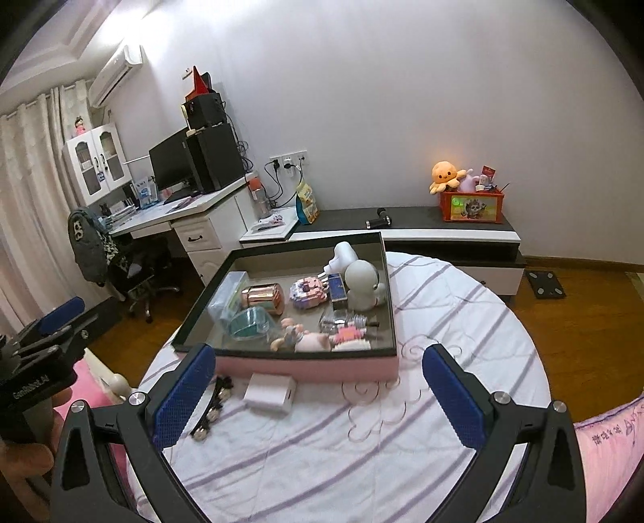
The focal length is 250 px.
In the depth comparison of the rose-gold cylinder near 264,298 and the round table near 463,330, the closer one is the round table.
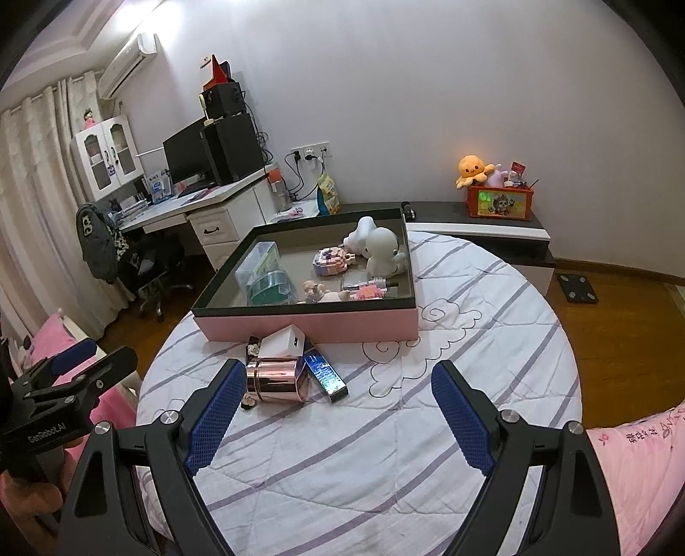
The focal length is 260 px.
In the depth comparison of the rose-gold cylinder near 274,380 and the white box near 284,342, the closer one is the rose-gold cylinder.
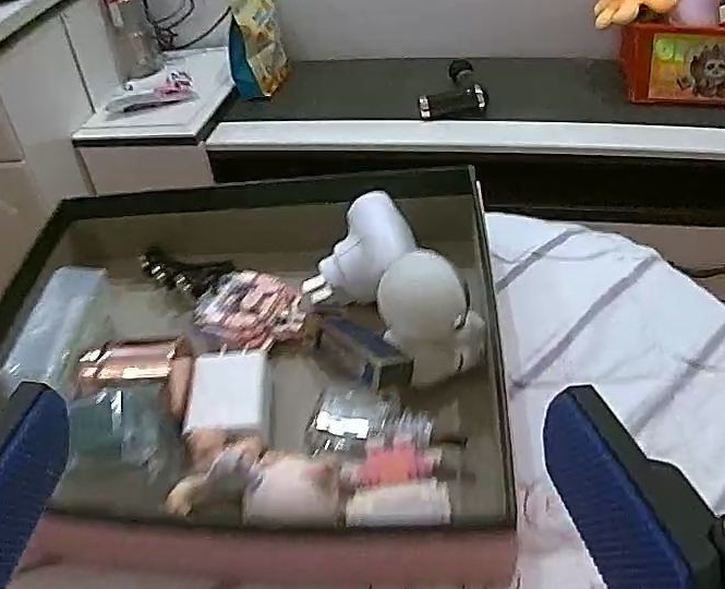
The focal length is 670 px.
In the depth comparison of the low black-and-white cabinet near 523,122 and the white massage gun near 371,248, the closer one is the white massage gun.
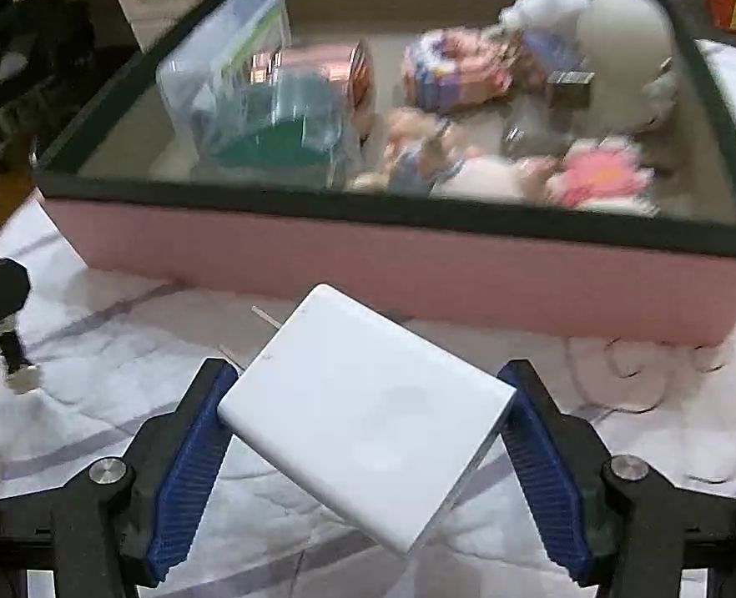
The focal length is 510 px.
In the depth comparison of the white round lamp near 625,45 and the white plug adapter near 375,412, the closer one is the white plug adapter.
